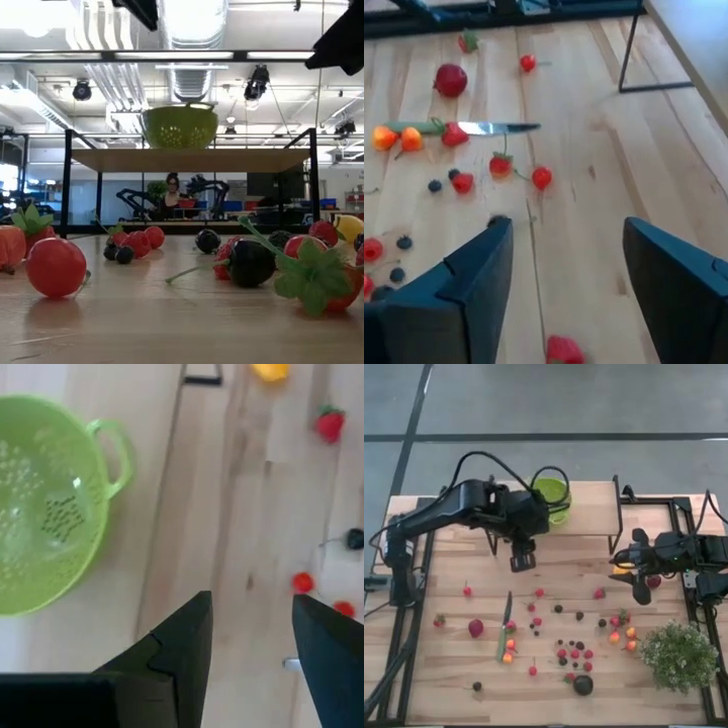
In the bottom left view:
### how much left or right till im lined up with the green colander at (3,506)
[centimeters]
Left 20 cm

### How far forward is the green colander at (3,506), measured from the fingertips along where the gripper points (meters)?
Roughly 0.17 m

